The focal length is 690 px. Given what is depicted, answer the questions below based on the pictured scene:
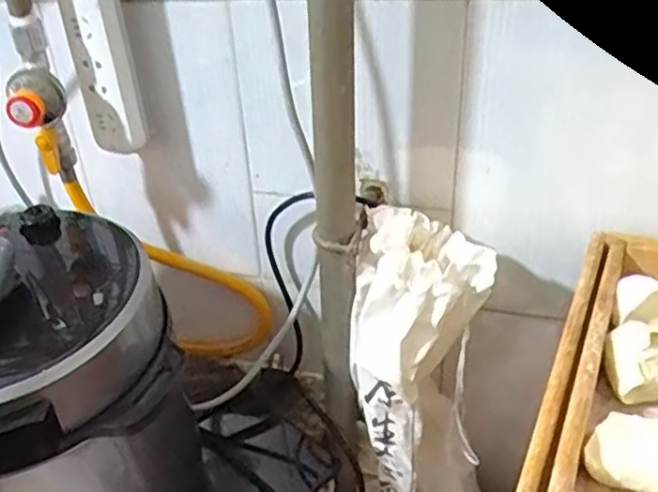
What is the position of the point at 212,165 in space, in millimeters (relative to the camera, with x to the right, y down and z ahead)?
(-116, -80, 684)

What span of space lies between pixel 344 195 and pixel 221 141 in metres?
0.16

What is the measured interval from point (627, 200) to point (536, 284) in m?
0.12

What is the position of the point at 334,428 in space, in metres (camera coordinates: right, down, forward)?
(0.006, 0.194, 0.731)

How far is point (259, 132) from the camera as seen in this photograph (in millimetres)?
678

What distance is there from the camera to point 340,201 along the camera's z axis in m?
0.58

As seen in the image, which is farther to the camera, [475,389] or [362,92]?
[475,389]

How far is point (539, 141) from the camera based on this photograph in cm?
63.3

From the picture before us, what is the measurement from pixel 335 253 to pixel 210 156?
0.17 metres

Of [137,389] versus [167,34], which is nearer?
[137,389]

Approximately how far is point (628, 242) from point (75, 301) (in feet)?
1.64

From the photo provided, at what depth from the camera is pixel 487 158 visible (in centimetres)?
62.4

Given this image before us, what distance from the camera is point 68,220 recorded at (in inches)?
24.86

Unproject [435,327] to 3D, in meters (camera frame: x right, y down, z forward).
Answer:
(0.089, 0.069, 0.594)

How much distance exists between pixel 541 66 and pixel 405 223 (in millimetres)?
169

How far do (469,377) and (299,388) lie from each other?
0.716 feet

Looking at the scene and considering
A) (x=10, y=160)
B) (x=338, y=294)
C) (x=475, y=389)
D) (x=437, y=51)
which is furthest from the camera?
(x=475, y=389)

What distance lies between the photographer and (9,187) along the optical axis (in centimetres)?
74.0

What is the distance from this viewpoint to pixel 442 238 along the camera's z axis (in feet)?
2.05

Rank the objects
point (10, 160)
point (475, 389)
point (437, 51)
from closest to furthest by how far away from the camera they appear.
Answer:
1. point (437, 51)
2. point (10, 160)
3. point (475, 389)

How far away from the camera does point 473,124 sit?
0.61 meters

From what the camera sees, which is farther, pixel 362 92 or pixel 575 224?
pixel 575 224

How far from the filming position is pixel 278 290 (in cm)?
76.0
